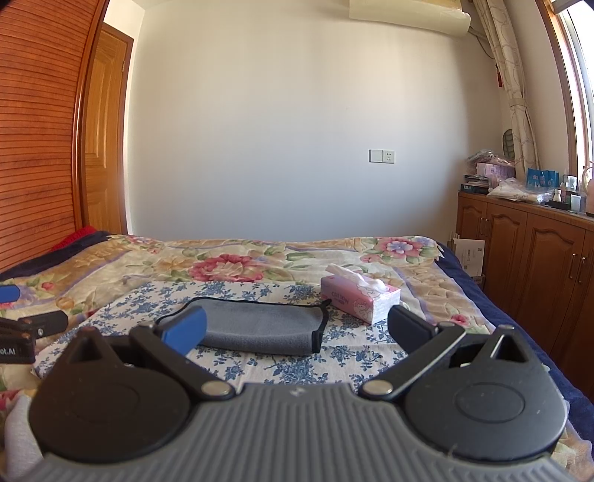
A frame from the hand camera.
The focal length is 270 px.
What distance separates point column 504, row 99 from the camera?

Around 1.42 m.

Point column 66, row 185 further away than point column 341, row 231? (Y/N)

N.

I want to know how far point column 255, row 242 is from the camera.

Around 1.13 m.

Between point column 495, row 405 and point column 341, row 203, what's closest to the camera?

Point column 495, row 405.

